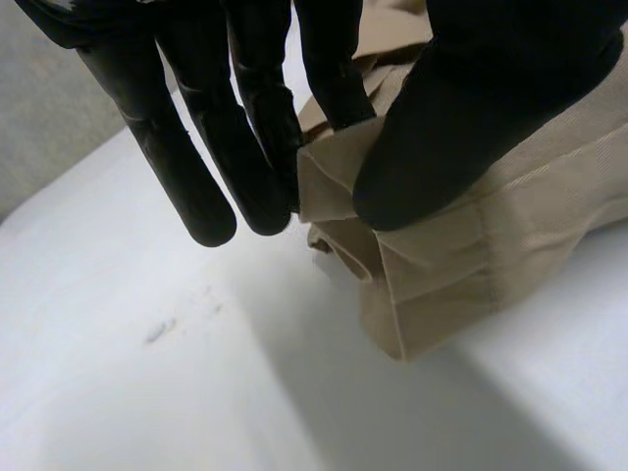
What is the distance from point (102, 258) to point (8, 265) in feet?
0.755

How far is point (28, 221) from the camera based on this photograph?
60.0 centimetres

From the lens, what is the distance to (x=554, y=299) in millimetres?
166

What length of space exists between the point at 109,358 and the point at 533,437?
0.269 m

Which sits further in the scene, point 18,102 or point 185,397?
point 18,102

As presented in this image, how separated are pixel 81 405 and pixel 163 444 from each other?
9.1cm

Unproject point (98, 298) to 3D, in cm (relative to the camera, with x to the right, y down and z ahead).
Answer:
(-19.3, 5.4, 34.2)

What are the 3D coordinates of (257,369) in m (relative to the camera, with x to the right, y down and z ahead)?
(-0.032, 0.073, 0.213)

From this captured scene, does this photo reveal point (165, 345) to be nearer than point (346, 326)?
No

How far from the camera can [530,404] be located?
146 mm

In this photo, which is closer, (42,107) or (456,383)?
(456,383)

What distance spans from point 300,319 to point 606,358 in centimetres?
14.2

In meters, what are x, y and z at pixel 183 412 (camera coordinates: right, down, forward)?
(-0.074, 0.099, 0.217)

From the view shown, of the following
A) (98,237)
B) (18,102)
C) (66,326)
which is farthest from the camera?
(18,102)

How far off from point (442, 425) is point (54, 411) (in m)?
0.264

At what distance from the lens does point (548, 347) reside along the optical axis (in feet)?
0.511

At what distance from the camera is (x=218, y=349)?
0.775 ft

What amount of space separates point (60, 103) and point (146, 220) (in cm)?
41.9

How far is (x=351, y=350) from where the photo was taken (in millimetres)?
195

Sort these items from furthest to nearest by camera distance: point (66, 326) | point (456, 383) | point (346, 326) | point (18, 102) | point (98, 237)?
point (18, 102) > point (98, 237) > point (66, 326) > point (346, 326) > point (456, 383)

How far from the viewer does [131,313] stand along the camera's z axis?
0.996 ft

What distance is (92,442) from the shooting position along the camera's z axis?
0.765ft

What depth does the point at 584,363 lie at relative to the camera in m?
0.147
